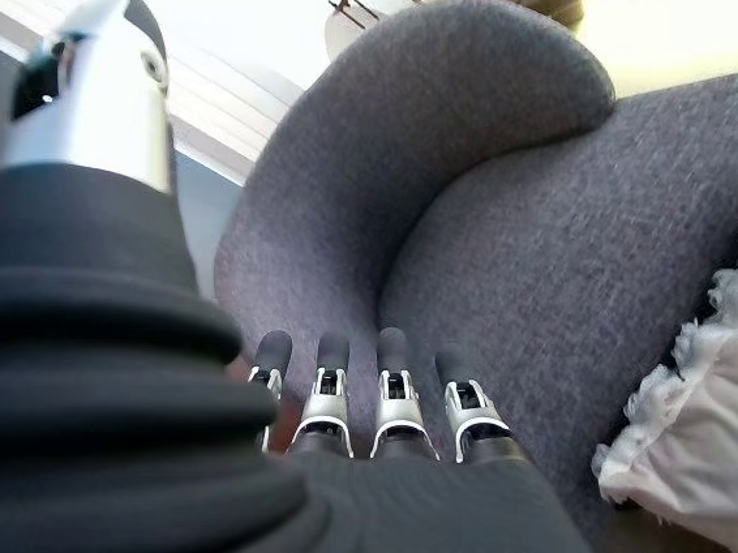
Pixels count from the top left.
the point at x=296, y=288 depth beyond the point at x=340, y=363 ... 64.7 centimeters
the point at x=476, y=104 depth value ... 74.3 centimeters
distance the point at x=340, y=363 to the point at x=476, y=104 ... 71.0 centimeters
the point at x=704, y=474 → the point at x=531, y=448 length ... 14.5 centimeters
